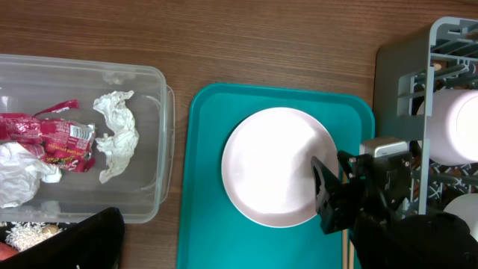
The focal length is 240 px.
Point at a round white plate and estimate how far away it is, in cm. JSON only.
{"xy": [278, 138], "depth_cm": 39.5}
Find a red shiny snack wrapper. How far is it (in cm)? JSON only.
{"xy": [57, 139], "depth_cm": 35.1}
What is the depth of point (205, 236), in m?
0.387
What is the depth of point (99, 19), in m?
0.386
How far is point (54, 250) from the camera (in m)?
0.062
